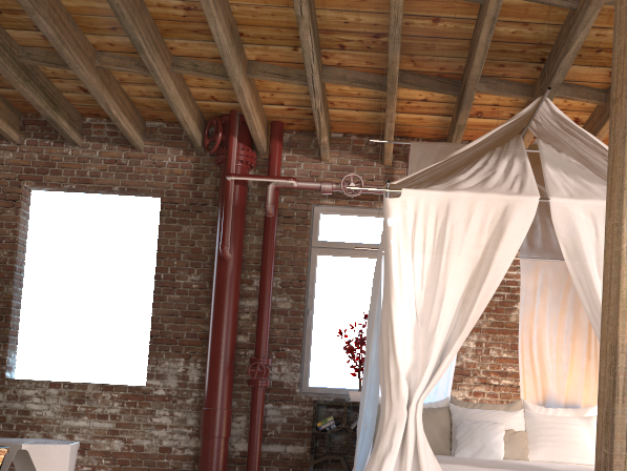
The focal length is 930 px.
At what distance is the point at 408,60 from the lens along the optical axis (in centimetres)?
715

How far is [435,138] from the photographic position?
885cm

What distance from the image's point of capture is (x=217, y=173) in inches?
353

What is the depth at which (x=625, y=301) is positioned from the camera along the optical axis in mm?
3381

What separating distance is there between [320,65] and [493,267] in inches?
107

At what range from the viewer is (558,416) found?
697 centimetres

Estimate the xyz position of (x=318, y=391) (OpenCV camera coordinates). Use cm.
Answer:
(5, 146, 862)

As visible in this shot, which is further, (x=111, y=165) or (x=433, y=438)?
(x=111, y=165)

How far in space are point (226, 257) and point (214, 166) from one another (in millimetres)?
1028

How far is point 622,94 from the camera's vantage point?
11.8ft

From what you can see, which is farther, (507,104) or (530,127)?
(507,104)

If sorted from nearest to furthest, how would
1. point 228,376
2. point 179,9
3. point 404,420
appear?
1. point 404,420
2. point 179,9
3. point 228,376

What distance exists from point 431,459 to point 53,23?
3.89m

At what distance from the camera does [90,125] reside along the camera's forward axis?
9.11 metres

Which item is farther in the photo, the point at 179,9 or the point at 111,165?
the point at 111,165

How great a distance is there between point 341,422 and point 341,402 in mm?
355

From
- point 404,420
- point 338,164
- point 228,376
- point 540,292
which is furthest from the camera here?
point 338,164

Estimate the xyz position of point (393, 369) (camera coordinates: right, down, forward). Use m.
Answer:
(0.44, 0.74, 5.06)

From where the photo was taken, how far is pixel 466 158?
559cm

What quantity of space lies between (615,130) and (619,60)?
0.29m

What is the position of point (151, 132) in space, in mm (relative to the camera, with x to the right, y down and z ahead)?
(-1517, -952, 9059)

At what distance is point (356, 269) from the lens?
8.81 metres

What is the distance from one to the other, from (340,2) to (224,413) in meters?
3.81
